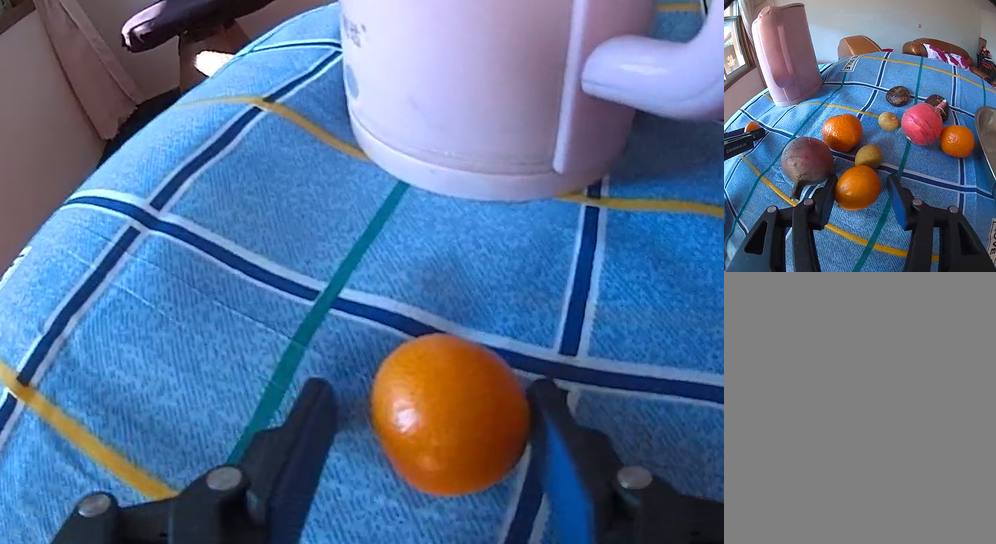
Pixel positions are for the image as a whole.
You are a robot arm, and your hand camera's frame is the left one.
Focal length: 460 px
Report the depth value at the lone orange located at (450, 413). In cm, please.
approximately 9.5 centimeters
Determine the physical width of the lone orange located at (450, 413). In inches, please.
approximately 1.4 inches
